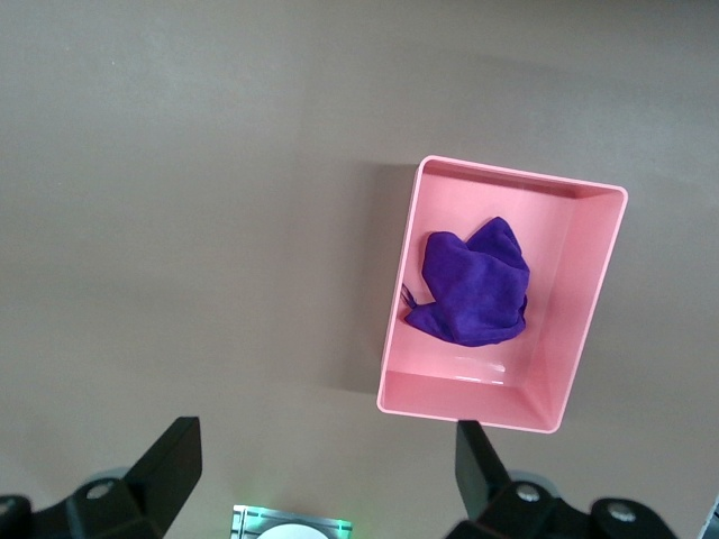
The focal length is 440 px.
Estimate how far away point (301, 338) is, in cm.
63.6
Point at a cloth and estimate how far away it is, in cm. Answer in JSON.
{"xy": [472, 285], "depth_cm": 56.8}
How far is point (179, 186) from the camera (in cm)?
57.9
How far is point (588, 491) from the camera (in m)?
0.704
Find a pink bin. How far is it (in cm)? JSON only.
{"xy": [584, 304], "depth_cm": 54.5}
